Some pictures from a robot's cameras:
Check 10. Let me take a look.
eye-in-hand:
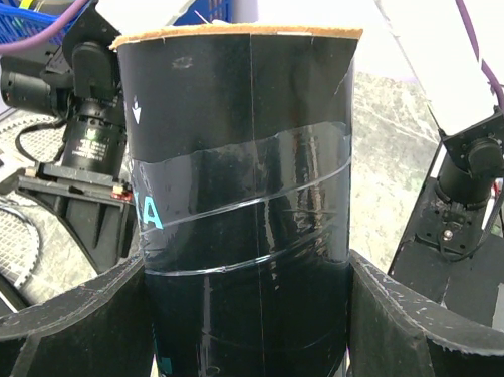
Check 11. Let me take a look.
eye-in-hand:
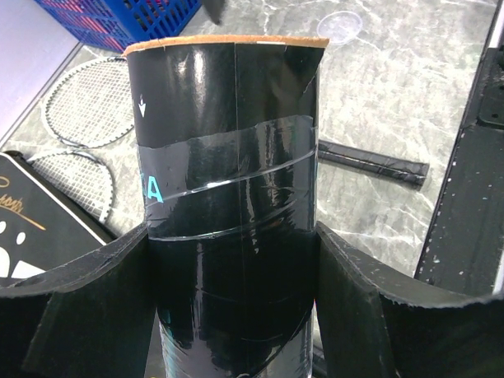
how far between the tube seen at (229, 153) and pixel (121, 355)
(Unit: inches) 2.6 inches
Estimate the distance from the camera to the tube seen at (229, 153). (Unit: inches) 3.5 inches
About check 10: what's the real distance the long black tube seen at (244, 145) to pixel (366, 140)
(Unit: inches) 21.8 inches
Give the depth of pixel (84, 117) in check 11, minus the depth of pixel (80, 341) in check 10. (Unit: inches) 19.2 inches
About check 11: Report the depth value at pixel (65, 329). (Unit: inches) 2.6 inches
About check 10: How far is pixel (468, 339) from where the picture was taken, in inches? 2.6 inches
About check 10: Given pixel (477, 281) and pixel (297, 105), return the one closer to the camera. Pixel (297, 105)
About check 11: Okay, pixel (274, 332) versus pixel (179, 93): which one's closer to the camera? Pixel (179, 93)
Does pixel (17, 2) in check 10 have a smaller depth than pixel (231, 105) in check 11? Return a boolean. False
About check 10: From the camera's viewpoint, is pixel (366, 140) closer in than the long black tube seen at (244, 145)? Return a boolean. False
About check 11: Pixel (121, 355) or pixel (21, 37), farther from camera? Pixel (21, 37)
